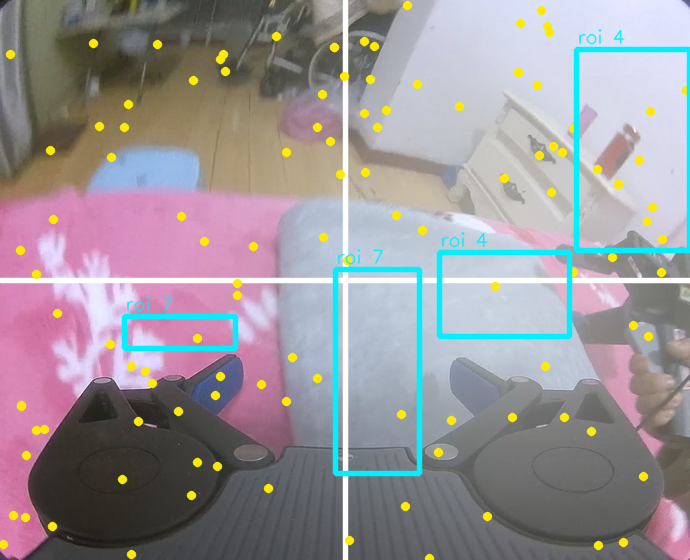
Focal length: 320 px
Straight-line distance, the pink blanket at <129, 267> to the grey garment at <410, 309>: 17.4 cm.
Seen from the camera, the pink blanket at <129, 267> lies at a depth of 17.3 cm.
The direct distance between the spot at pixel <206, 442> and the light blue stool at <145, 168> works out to 65.5 cm.
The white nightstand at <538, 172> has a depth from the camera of 88.8 cm.
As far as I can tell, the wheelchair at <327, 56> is 124.0 cm from the camera.
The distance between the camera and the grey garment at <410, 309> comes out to 17.8 cm.
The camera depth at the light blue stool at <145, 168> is 53.0 cm.
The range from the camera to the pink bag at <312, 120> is 119.1 cm.
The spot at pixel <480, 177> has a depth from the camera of 113.0 cm.
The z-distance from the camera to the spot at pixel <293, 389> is 14.8 cm.
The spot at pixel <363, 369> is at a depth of 15.2 cm.
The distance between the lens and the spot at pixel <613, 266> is 19.7 cm.
